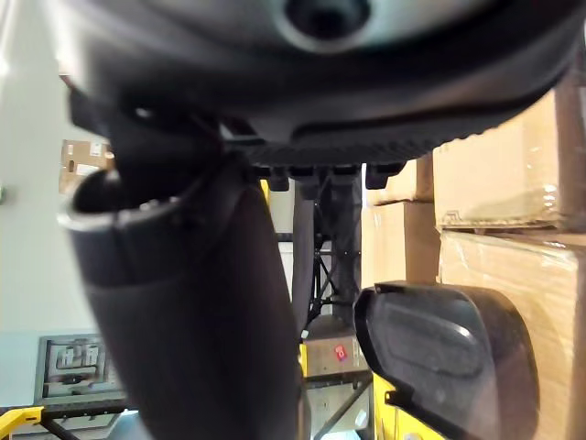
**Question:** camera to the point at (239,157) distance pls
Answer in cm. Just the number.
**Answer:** 6.5

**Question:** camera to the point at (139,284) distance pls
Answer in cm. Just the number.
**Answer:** 4.8

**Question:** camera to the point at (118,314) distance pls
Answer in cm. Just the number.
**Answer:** 5.0

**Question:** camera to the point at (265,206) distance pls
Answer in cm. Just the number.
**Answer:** 7.4

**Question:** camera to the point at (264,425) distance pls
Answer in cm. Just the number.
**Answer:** 6.9

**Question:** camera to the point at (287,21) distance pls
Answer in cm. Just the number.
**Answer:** 4.2

